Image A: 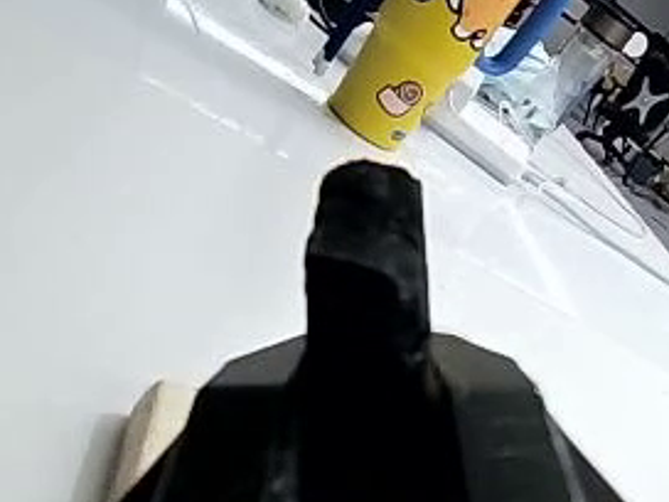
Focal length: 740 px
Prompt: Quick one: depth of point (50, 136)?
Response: 317 millimetres

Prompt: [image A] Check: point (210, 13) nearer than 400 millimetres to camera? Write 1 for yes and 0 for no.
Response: 0

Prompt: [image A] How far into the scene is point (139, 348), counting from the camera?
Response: 244 millimetres

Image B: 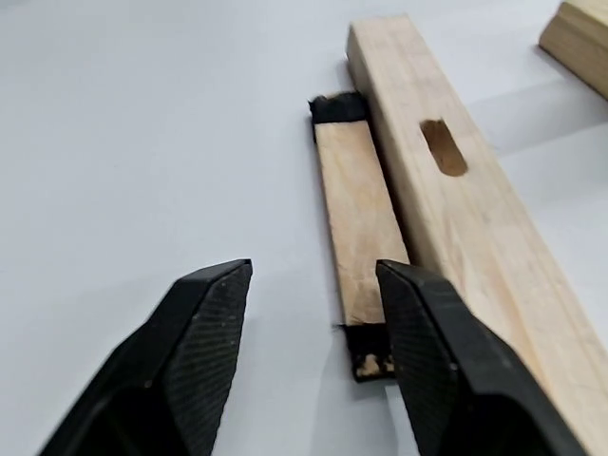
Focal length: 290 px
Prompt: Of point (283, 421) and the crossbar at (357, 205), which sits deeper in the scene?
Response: the crossbar at (357, 205)

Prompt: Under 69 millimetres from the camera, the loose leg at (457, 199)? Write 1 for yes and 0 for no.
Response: 0

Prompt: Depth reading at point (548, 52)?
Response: 187 millimetres

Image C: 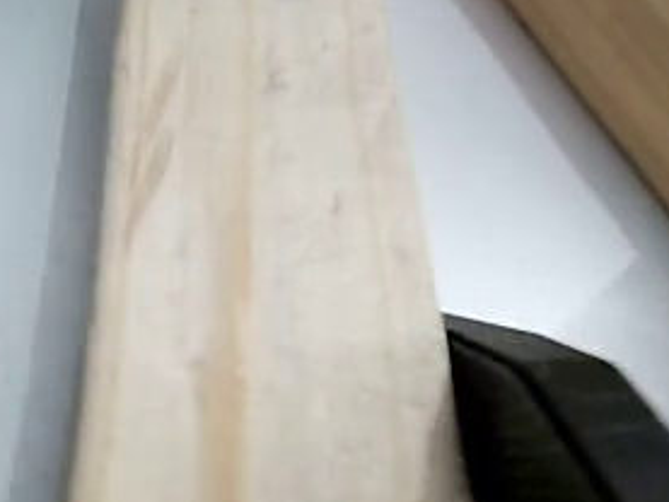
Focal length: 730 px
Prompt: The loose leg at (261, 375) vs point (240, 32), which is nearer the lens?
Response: the loose leg at (261, 375)

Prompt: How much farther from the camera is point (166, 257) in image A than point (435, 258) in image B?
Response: 194 millimetres

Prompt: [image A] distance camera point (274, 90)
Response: 540 millimetres

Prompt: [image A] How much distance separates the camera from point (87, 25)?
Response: 431 millimetres

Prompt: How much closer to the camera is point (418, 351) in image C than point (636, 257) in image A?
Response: 748 millimetres

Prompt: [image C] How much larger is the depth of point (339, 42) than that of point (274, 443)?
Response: 32 millimetres

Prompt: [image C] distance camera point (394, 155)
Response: 95 millimetres

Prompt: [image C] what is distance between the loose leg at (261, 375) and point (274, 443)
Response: 7 millimetres

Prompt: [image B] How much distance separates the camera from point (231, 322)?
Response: 82 millimetres

